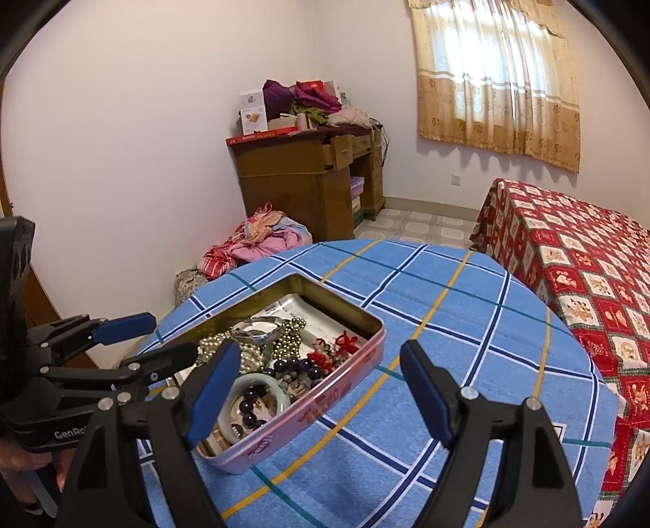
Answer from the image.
The depth gap between the spot at 289,429 and the farther spot at 144,193 is 694 mm.
Going straight from the spot at 289,429 to the spot at 280,140 covers 1233 mm.
The image puts the spot at 469,210 at a depth of 1819 mm.
The Euclidean distance from the spot at 107,290 to the spot at 144,193 measures 455 mm.
In this photo, of the spot at 169,173 and the spot at 280,140, the one closer to the camera is the spot at 169,173.
The depth at the spot at 169,109 is 813 mm.
The camera sees the spot at 107,290 at a depth of 797 mm.
